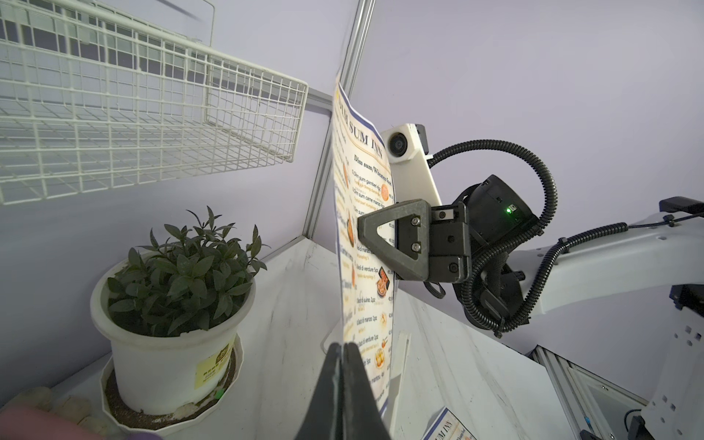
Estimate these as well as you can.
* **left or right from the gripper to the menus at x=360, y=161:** right
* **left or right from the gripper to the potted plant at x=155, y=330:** left
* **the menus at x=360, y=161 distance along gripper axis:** 4.9 inches
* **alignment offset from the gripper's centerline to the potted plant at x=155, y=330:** left by 7.7 inches and down by 4.8 inches
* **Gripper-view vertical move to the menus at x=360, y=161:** up
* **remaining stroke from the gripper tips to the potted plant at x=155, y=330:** 4.5 inches
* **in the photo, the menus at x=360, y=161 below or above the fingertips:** above
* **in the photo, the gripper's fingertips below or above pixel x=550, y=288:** below
